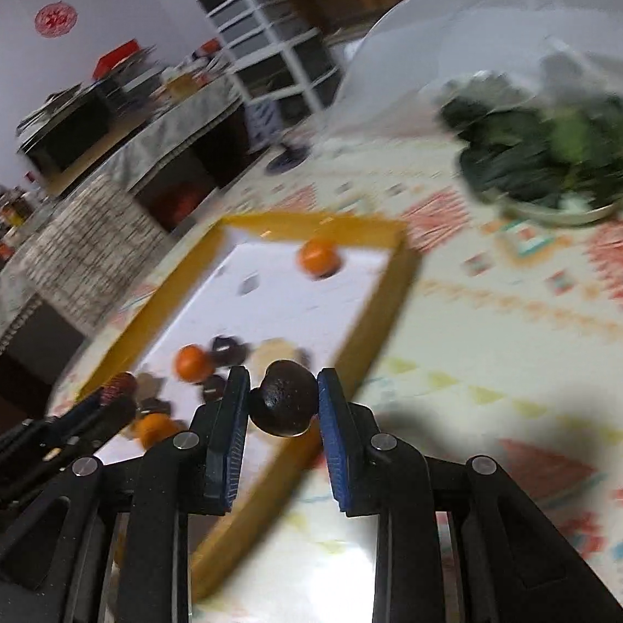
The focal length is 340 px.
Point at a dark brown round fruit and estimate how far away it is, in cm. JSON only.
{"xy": [283, 406], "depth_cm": 10.7}
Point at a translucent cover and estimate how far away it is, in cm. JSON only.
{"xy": [449, 32], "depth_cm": 31.1}
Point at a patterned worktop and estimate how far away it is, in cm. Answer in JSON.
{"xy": [531, 350], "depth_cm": 16.5}
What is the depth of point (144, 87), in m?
1.346
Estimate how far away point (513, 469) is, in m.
0.128
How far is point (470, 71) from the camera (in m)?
0.334
